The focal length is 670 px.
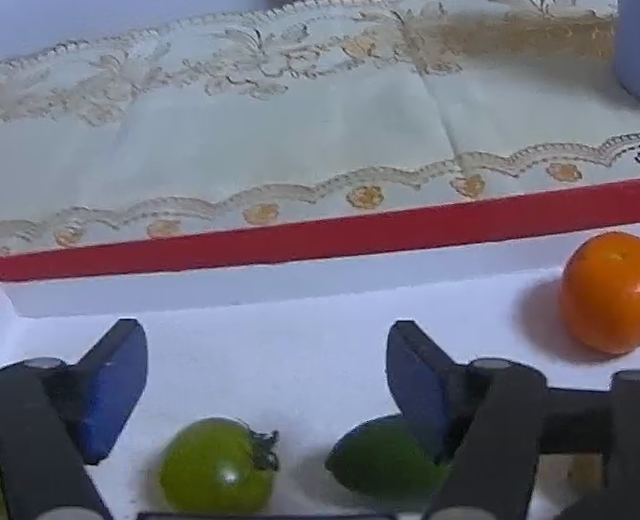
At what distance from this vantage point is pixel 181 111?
438 mm

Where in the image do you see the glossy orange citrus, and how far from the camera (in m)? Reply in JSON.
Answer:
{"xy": [617, 292], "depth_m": 0.214}

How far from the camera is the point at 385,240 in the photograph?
264 mm

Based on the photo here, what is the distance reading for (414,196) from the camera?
1.073ft

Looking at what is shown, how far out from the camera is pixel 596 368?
22.6cm

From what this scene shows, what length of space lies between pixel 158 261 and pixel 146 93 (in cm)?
24.0

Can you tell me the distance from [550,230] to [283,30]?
13.83 inches

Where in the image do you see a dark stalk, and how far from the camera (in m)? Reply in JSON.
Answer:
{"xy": [264, 453], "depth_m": 0.192}

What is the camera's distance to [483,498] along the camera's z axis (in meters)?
0.068

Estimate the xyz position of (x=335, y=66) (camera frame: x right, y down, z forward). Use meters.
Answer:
(0.012, -0.137, 0.465)

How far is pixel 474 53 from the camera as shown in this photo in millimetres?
452

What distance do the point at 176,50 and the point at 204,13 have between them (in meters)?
0.383

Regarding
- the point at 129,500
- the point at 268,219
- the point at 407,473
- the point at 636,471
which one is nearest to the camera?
the point at 636,471

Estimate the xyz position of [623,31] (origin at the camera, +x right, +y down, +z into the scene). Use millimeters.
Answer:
(196, -138, 376)

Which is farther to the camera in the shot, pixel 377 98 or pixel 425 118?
pixel 377 98

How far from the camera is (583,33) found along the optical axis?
1.500 feet

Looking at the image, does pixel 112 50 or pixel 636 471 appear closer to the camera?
pixel 636 471

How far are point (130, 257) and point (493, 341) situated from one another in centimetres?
14.9

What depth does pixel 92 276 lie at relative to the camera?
27.5 centimetres
